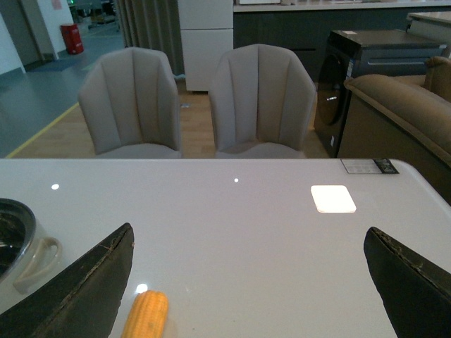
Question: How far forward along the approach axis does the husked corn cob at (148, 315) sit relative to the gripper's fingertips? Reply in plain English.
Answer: 15.2cm in the pointing direction.

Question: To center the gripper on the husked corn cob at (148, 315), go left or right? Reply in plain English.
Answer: Left.

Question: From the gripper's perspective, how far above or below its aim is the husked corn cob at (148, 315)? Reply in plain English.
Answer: Shift 28.4cm down to line up.

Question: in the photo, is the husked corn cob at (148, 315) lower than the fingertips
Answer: Yes.

